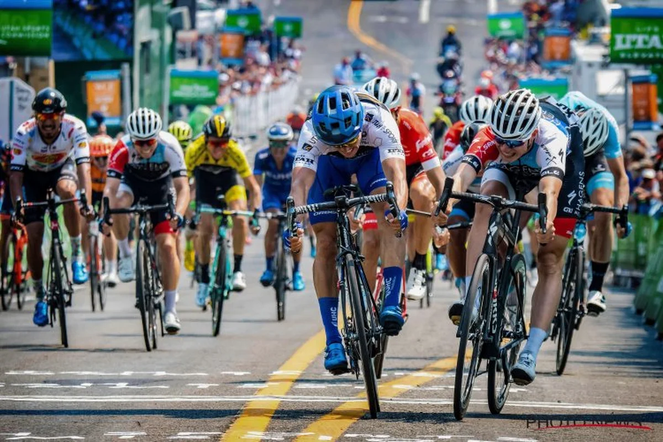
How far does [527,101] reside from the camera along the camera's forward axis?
32.2ft

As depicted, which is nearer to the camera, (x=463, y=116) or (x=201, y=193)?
(x=463, y=116)

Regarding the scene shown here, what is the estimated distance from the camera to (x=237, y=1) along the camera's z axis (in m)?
70.4

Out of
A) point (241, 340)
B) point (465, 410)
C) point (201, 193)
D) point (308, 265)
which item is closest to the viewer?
point (465, 410)

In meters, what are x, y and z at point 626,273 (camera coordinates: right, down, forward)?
(4.61, 0.82, 24.34)

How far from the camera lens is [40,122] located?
1469cm

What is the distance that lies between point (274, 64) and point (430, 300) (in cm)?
4356

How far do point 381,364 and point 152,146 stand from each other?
167 inches

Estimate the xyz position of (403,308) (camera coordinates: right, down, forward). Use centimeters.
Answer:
(50, 60, 1083)

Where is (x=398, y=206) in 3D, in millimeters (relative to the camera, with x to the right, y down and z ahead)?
(410, -87, 9625)

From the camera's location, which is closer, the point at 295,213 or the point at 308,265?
the point at 295,213

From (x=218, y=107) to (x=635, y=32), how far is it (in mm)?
14441

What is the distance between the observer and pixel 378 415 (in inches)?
373

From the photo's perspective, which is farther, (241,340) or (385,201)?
(241,340)

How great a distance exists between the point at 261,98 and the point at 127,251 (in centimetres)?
3619

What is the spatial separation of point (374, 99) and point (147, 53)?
35.0 meters

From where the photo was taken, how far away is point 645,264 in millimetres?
23125

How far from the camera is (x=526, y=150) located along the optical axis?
10039 millimetres

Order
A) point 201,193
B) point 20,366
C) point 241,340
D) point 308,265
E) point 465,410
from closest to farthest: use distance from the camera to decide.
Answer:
point 465,410, point 20,366, point 241,340, point 201,193, point 308,265

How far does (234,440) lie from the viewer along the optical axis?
8.44 metres

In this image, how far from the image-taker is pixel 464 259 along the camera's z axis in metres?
13.5

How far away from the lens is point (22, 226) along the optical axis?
60.4 feet

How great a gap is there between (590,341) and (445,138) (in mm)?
2547
